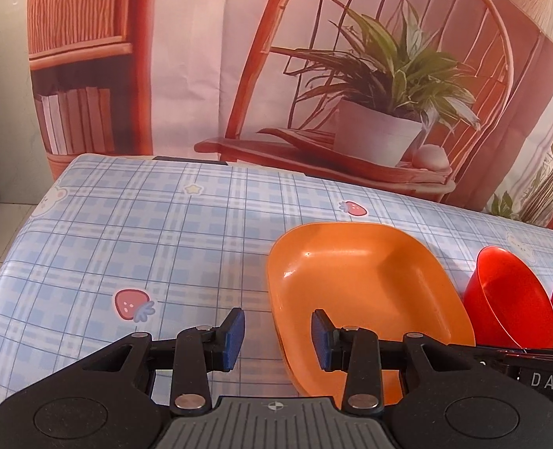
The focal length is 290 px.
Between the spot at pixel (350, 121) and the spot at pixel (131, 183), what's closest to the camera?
Looks like the spot at pixel (131, 183).
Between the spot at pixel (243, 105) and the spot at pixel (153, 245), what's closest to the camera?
Looks like the spot at pixel (153, 245).
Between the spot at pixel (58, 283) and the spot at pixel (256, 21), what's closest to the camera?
Looks like the spot at pixel (58, 283).
